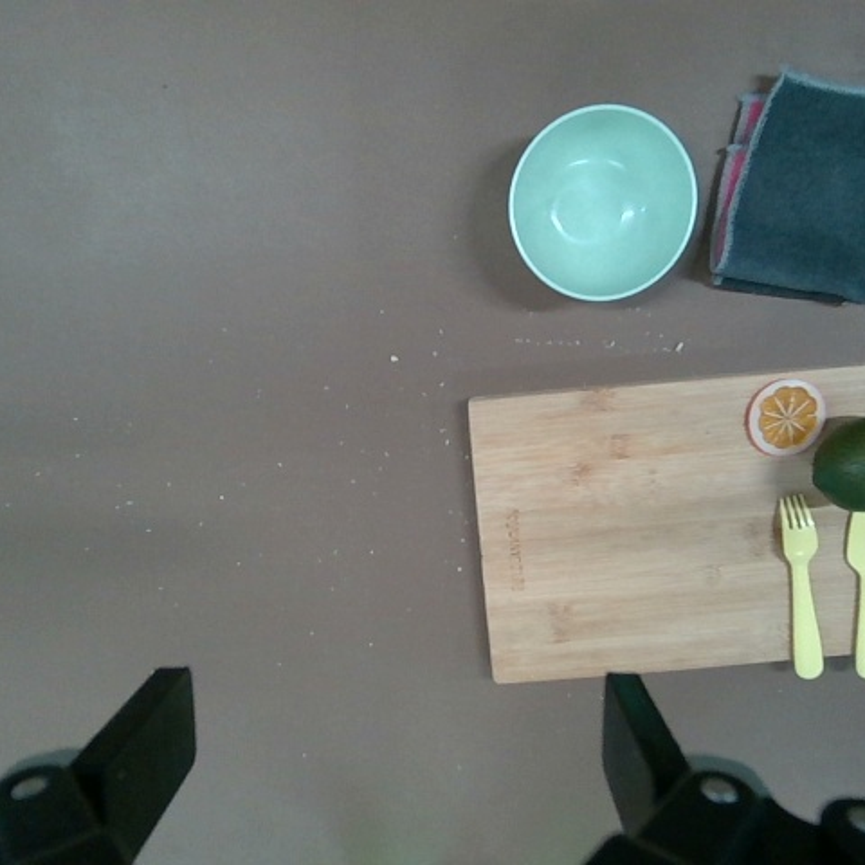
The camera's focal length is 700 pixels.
**Would the blue bowl make it through a 20cm-wide passage? Answer yes or no.**
yes

